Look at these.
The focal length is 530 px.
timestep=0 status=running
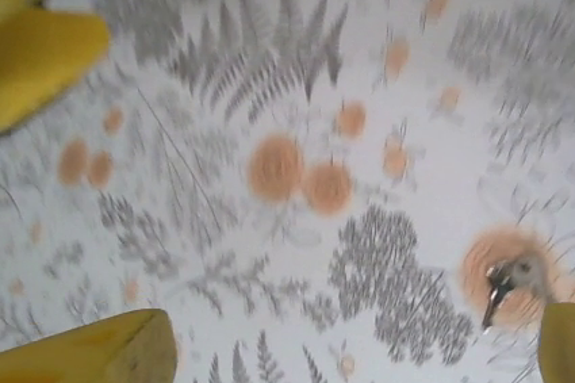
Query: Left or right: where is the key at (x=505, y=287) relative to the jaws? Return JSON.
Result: {"result": "right"}
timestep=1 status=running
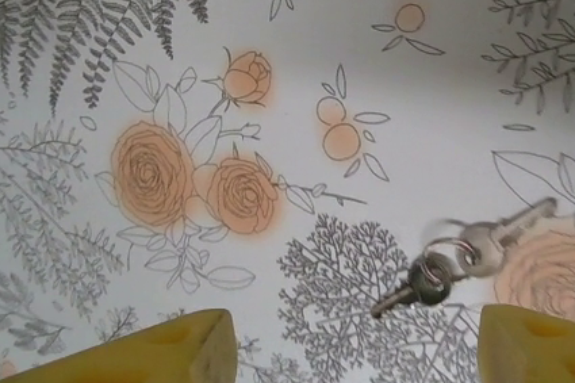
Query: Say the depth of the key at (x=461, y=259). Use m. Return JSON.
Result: {"result_m": 0.151}
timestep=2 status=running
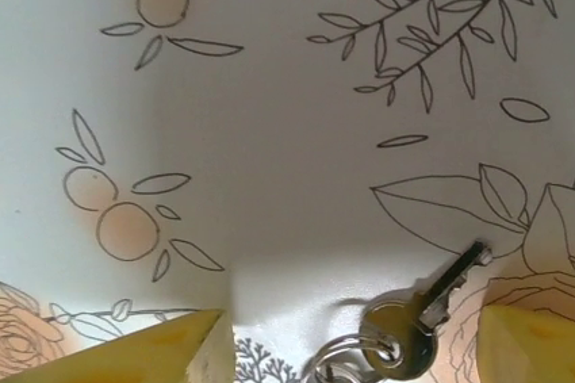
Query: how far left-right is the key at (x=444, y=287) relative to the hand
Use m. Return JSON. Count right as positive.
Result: {"right_m": 0.015}
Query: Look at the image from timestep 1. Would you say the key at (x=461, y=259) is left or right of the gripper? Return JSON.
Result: {"result": "right"}
